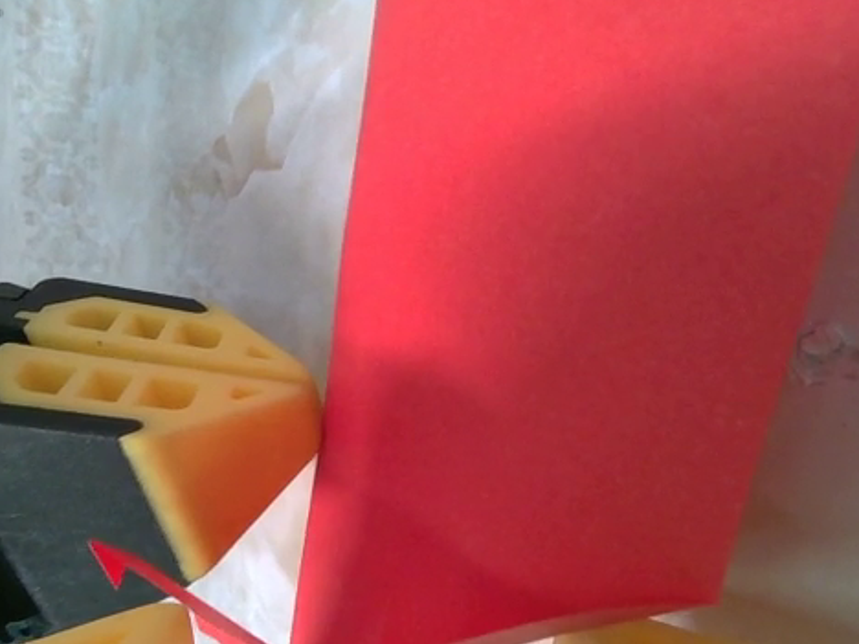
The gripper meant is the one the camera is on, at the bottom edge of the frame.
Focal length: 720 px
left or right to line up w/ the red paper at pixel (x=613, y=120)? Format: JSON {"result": "right"}
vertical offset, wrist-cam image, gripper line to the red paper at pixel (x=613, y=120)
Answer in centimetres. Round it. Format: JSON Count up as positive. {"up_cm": 6}
